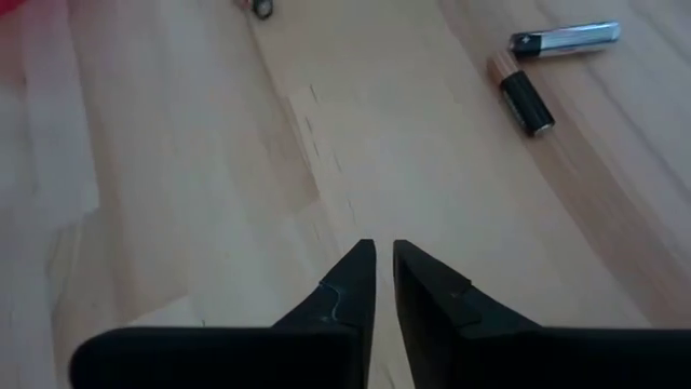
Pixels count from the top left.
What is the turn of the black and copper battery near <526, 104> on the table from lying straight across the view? 70 degrees
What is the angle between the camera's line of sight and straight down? 20 degrees
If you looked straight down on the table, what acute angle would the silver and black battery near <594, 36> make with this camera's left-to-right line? 1 degree
